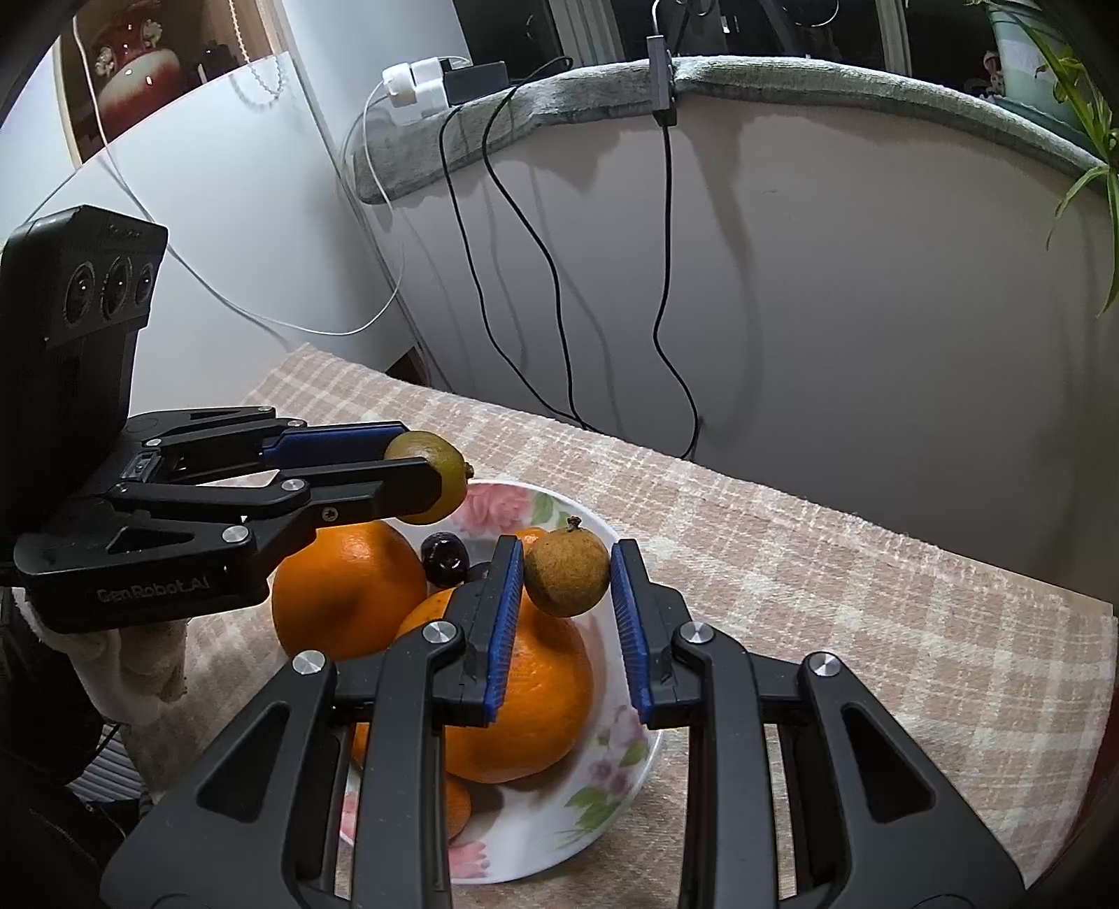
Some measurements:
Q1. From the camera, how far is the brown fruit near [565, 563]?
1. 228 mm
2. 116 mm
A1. 2

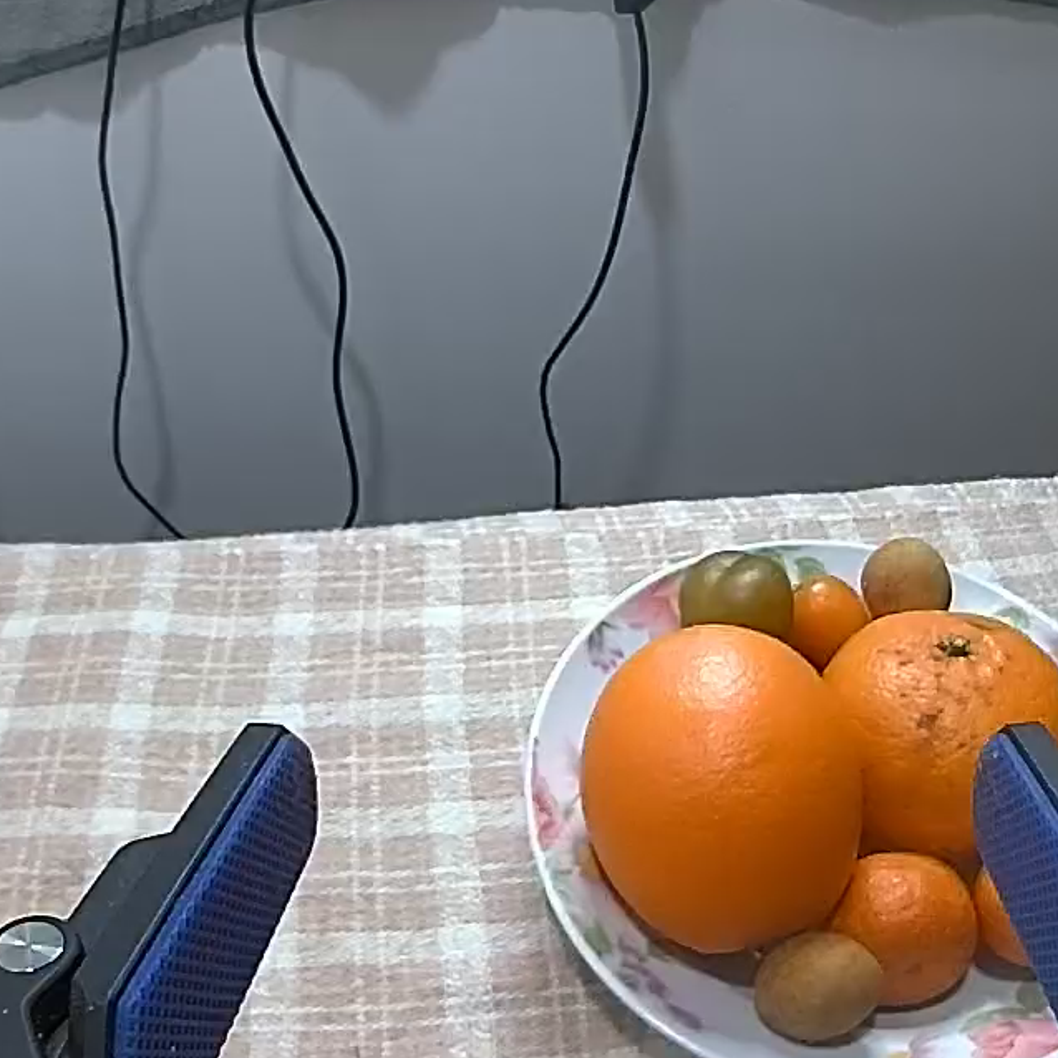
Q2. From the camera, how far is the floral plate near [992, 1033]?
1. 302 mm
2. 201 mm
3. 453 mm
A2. 2

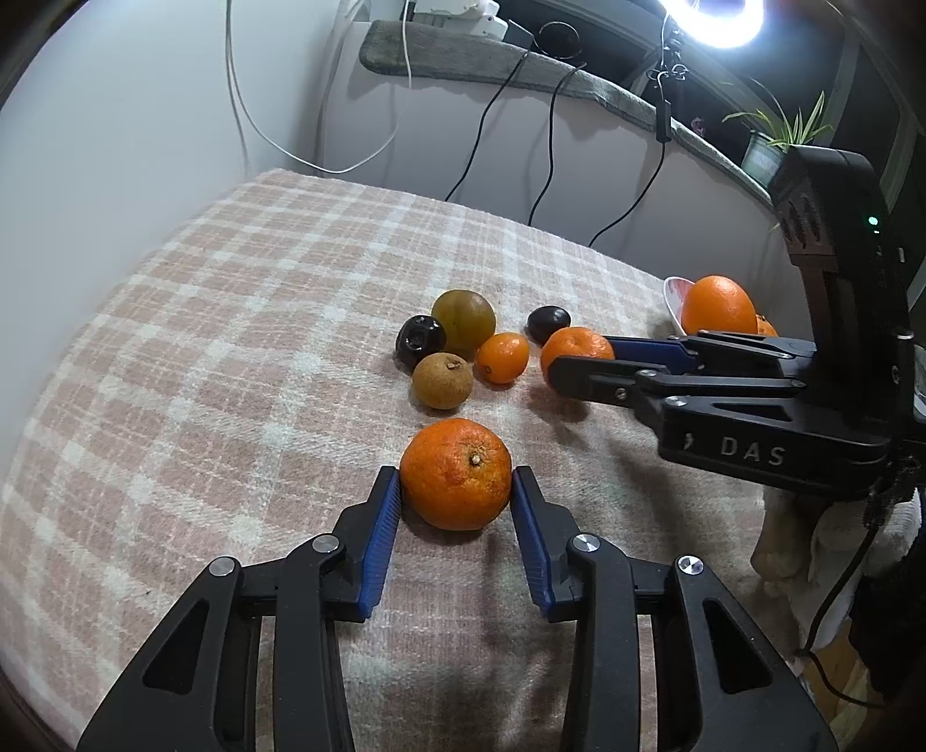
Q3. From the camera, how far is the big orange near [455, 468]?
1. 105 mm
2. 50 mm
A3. 1

